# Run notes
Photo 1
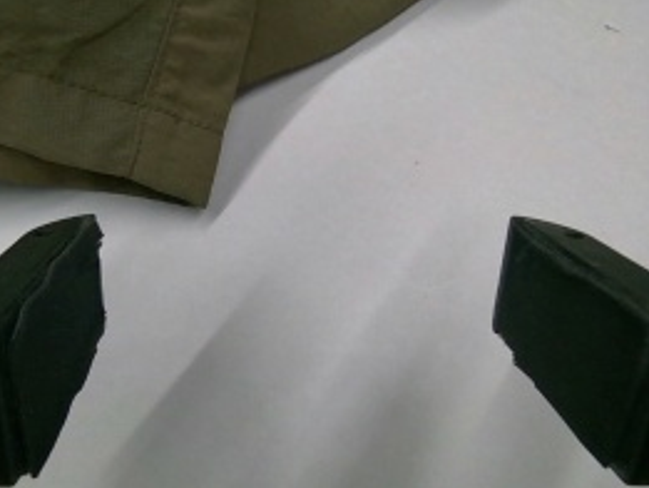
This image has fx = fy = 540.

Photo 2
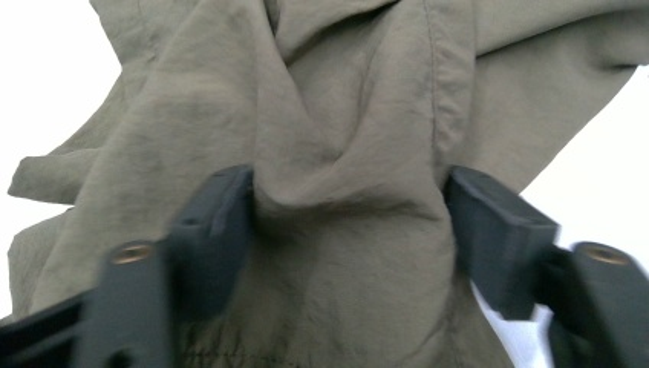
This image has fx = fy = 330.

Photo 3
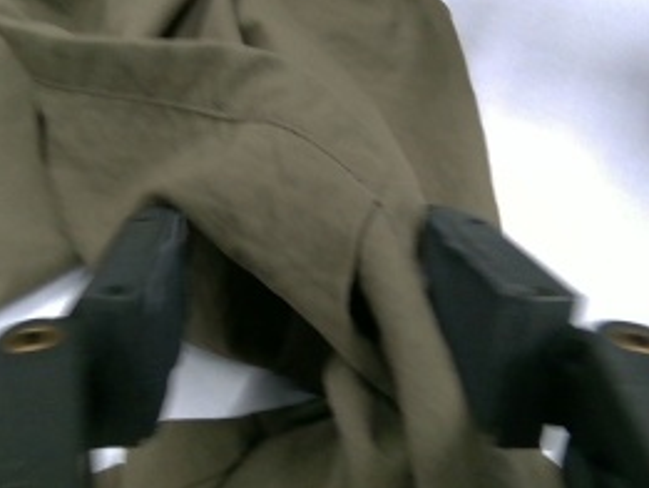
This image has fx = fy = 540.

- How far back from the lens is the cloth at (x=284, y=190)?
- ~9 centimeters
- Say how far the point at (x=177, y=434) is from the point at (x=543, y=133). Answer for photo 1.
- ~13 centimeters
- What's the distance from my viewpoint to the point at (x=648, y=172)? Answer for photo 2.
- ~13 centimeters
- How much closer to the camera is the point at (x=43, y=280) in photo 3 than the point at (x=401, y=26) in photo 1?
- 7 centimeters
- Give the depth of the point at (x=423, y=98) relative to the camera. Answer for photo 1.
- ~17 centimeters
